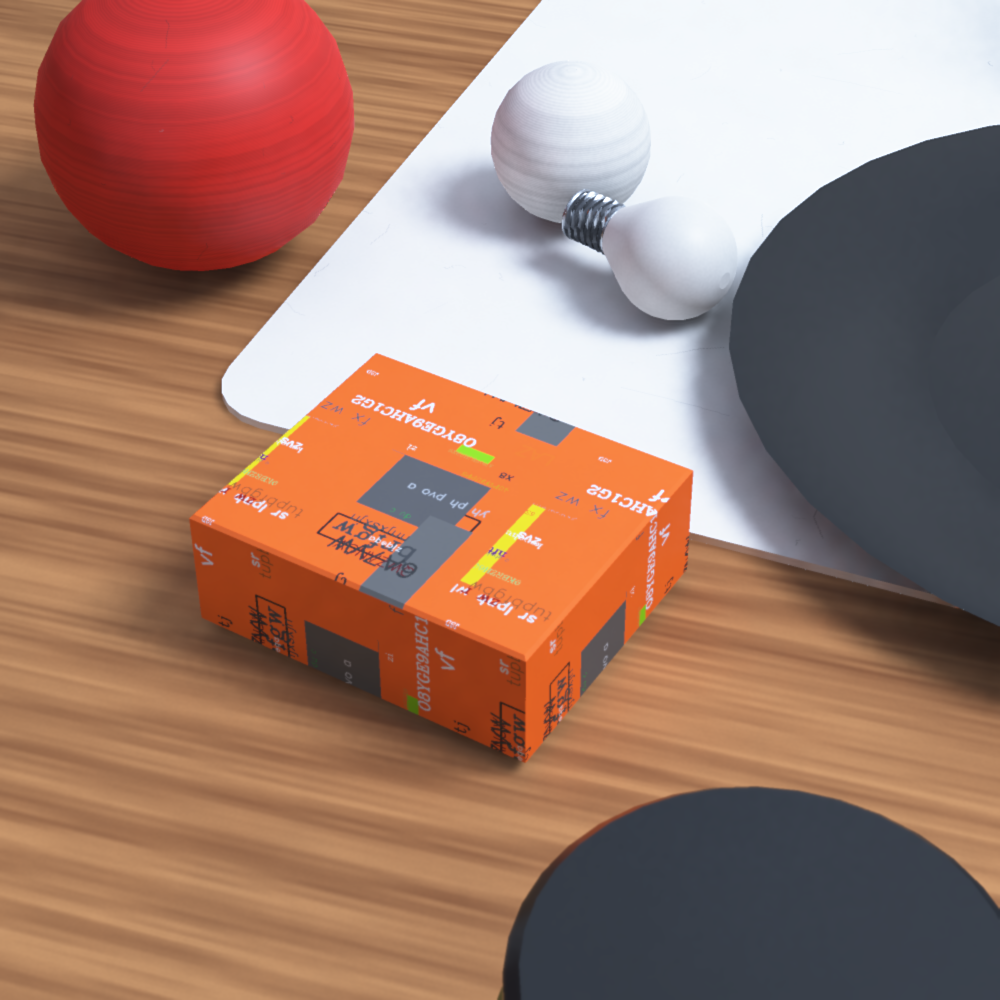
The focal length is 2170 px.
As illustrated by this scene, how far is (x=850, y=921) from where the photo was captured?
264mm

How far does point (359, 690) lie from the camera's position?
45.2 cm

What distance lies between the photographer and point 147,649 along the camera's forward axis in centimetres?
46.2

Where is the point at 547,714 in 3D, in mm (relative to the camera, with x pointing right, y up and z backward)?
(9, -43, -433)

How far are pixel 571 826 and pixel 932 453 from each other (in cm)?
13.6

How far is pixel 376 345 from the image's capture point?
543mm

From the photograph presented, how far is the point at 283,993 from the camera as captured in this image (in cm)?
39.3

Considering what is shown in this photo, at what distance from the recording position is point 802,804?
279 millimetres

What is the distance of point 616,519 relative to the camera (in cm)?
44.5

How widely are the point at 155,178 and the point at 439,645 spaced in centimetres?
16.1

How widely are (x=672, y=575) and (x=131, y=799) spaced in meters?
0.125

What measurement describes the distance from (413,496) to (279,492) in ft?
0.092

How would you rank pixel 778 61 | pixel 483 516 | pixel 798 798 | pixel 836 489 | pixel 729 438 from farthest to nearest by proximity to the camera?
pixel 778 61
pixel 729 438
pixel 836 489
pixel 483 516
pixel 798 798

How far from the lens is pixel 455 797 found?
1.408 feet

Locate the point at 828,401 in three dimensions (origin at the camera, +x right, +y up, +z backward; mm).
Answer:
(77, 23, -505)

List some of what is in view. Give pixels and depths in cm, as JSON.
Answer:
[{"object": "box", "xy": [445, 551], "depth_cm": 43.8}, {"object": "bulb", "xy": [659, 250], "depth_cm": 53.0}]

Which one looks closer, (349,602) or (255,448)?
(349,602)

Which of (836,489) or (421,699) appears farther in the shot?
(836,489)
